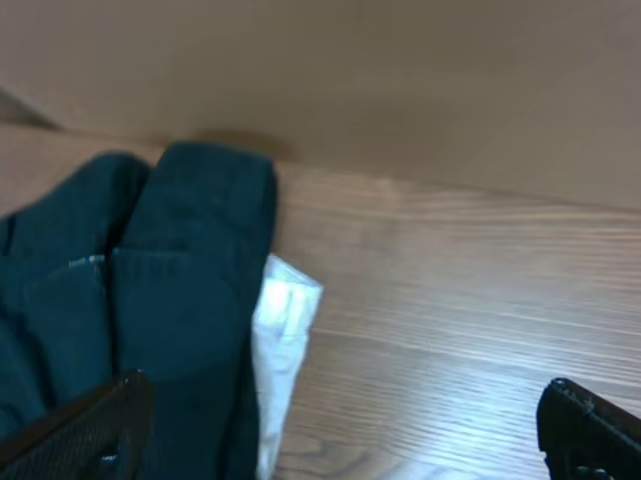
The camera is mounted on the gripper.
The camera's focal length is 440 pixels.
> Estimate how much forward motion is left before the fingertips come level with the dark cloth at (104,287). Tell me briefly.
Looks like 19.4cm.
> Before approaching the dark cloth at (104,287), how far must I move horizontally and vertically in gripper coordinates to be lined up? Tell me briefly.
Shift 17.7cm left and 9.5cm down.
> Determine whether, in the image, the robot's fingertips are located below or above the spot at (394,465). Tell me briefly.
In the image, the robot's fingertips are above the spot at (394,465).
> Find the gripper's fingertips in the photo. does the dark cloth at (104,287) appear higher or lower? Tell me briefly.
The dark cloth at (104,287) is higher in the photo.
